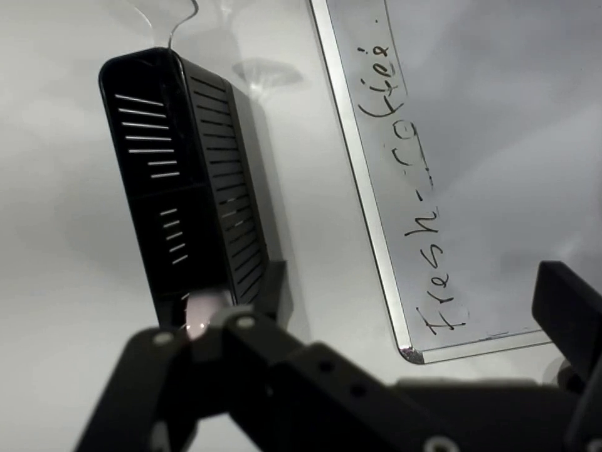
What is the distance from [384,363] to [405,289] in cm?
7.5

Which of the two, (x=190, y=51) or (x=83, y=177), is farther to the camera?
(x=83, y=177)

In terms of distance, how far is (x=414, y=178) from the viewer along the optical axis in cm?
38.8

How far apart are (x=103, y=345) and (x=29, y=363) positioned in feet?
0.30

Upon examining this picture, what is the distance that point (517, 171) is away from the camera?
370mm

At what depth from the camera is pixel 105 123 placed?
444 mm

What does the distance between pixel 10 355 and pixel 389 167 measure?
443mm

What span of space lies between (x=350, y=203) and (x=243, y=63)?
6.12 inches

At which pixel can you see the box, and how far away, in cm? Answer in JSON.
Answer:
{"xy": [234, 181], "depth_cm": 37.3}

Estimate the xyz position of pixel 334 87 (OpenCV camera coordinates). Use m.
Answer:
(0.029, -0.118, 0.391)

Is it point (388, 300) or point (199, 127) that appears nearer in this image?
point (199, 127)

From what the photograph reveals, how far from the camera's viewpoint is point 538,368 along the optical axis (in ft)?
1.30

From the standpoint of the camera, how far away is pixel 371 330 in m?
0.42

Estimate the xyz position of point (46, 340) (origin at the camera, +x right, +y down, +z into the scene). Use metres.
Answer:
(-0.266, 0.120, 0.495)

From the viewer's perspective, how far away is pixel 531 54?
35.6 cm

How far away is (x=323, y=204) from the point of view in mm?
412

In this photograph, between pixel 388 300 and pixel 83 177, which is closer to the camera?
pixel 388 300

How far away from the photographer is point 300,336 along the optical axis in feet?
1.43
